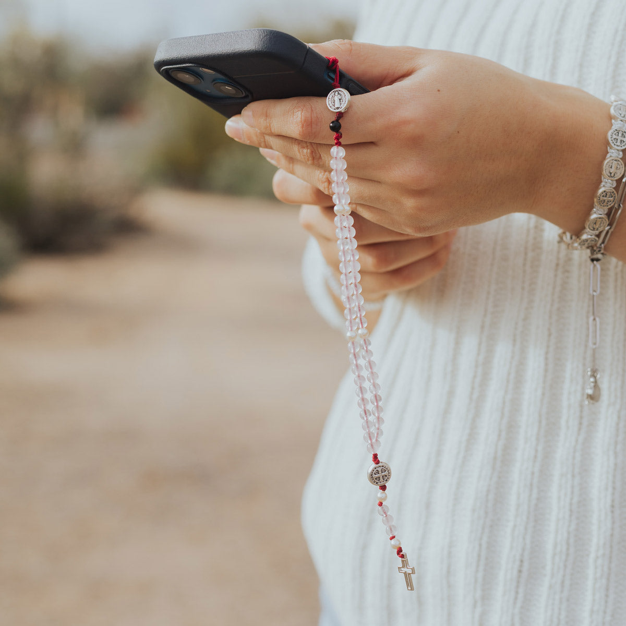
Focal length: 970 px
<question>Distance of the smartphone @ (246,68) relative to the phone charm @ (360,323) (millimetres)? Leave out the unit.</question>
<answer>123</answer>
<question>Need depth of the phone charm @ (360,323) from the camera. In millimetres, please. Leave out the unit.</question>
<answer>437</answer>
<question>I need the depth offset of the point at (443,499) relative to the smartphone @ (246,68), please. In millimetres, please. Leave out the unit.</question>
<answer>117</answer>
